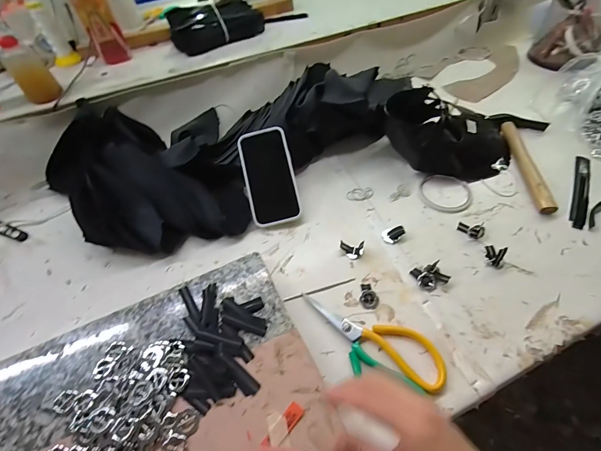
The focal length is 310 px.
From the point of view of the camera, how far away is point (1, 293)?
469mm

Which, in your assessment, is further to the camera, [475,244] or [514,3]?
[514,3]

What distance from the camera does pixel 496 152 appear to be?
0.576 metres

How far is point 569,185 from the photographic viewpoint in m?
0.529

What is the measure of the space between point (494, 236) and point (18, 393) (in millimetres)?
658

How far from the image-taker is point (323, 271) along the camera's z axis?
0.463 m

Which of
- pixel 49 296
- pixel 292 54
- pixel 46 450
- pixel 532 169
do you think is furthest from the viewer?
pixel 292 54

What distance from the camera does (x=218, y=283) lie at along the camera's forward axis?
0.431 m

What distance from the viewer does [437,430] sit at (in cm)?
22.2

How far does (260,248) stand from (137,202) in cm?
20.7

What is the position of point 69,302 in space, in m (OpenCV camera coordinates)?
(-0.339, 0.112, 0.457)

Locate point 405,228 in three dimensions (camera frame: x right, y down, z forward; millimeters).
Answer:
(167, 5, 497)

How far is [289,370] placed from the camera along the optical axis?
14.11 inches

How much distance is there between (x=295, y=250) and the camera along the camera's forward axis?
489mm

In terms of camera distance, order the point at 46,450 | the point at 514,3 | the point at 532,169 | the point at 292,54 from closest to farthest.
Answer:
the point at 46,450 → the point at 532,169 → the point at 292,54 → the point at 514,3

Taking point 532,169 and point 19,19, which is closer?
point 532,169

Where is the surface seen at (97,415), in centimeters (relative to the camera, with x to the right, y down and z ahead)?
(-21.5, 20.1, 33.0)

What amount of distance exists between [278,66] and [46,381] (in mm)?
699

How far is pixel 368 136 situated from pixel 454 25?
1.577 ft

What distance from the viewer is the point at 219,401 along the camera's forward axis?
341mm

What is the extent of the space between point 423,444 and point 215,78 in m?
0.723

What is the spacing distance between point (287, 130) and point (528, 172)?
1.369 ft

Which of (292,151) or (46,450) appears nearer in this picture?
(46,450)
